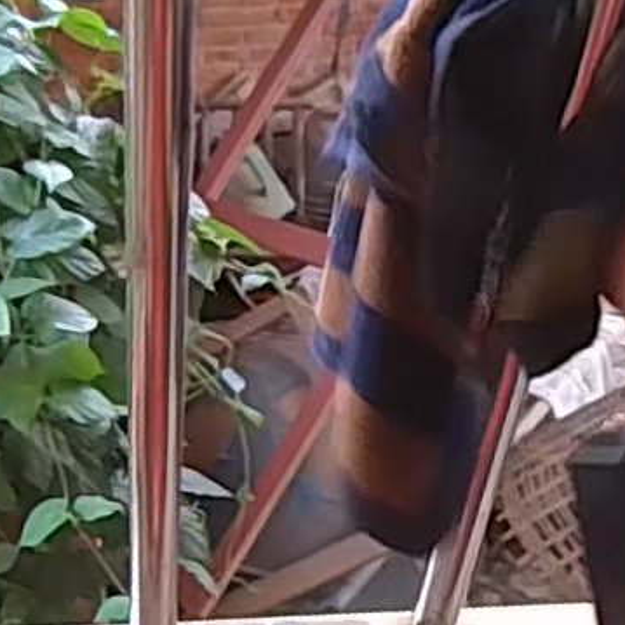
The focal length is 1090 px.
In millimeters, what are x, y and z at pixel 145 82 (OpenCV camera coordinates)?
(-45, -61, 290)

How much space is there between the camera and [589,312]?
0.326m

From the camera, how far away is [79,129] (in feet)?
3.976

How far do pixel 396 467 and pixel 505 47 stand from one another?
0.149 m

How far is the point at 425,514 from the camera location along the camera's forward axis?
0.382 metres

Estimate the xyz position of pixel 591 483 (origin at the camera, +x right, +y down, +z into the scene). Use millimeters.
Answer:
(65, 40, 265)

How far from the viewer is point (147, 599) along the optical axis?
0.427 metres

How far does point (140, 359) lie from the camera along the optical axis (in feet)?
1.150

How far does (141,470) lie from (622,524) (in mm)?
173

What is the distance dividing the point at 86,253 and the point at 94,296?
0.113 metres

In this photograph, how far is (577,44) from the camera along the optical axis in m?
0.309

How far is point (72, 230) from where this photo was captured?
109.0cm

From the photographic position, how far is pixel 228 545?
7.017 feet

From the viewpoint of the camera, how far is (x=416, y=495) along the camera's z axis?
380 millimetres

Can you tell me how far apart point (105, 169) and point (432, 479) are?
90.3 cm

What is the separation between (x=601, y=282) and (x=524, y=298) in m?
0.023

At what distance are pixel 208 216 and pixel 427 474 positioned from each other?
39.71 inches

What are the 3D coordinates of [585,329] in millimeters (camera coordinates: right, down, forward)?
(78, 5, 326)
